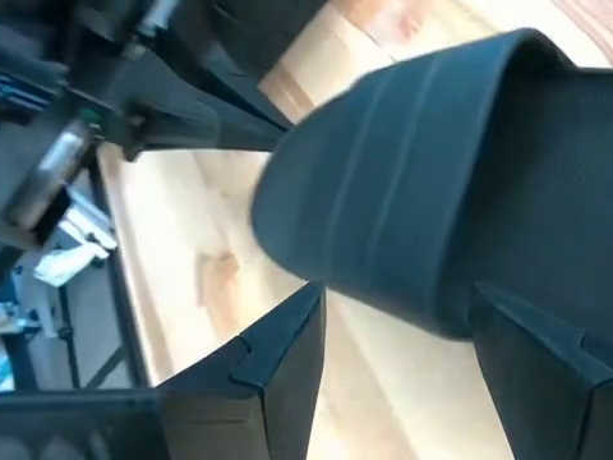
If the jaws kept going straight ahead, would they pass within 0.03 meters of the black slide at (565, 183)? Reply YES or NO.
NO
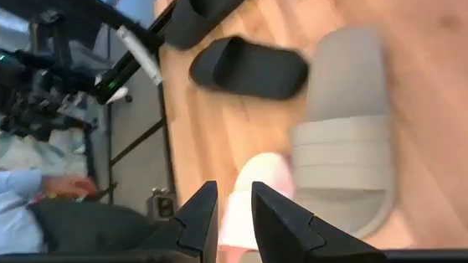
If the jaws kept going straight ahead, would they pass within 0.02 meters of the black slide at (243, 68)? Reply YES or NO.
NO
